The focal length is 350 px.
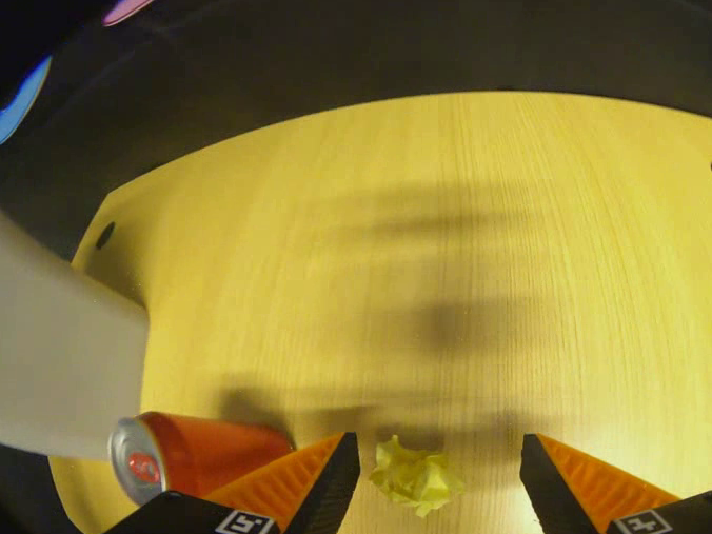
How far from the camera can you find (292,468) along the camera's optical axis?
10.3 centimetres

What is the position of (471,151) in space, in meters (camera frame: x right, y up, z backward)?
(0.079, 0.099, -0.225)

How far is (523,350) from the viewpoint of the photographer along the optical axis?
0.154 m

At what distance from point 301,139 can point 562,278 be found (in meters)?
0.261

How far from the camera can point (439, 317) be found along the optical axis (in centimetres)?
17.9

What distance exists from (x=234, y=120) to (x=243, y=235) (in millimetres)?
200

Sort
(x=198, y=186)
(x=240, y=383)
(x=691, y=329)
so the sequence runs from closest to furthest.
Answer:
1. (x=691, y=329)
2. (x=240, y=383)
3. (x=198, y=186)

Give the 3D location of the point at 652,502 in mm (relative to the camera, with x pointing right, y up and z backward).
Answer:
(85, -77, -46)

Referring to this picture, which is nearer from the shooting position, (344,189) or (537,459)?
(537,459)

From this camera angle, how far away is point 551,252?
0.566 feet

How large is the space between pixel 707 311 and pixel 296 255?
27.4cm

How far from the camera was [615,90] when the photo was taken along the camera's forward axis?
8.59 inches

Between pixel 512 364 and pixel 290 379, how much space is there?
0.129m

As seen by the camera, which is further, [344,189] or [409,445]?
[344,189]

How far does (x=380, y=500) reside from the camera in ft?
0.456

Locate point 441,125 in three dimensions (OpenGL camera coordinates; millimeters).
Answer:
(63, 134, -252)

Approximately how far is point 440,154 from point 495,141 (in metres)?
0.043

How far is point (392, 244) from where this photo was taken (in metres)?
0.211

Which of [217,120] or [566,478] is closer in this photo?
[566,478]

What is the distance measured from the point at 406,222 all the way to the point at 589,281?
12.0 cm

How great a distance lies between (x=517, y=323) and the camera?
6.36 inches

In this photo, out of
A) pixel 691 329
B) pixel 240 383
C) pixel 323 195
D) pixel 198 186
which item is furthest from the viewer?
pixel 198 186

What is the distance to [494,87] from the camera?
10.49 inches
